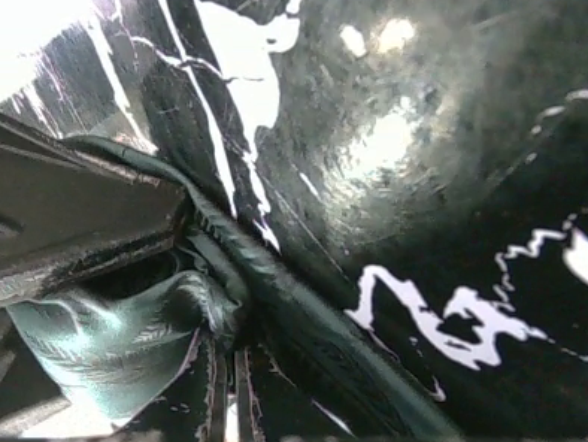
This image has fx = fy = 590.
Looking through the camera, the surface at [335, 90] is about 63 millimetres away.
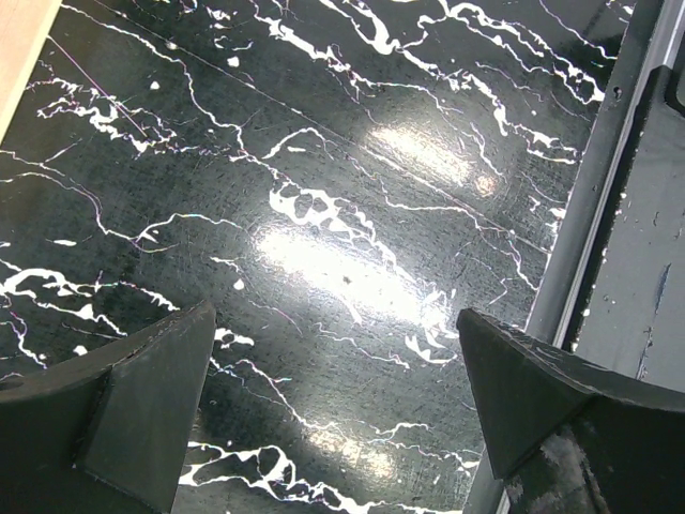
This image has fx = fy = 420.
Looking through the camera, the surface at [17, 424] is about 57 millimetres away.
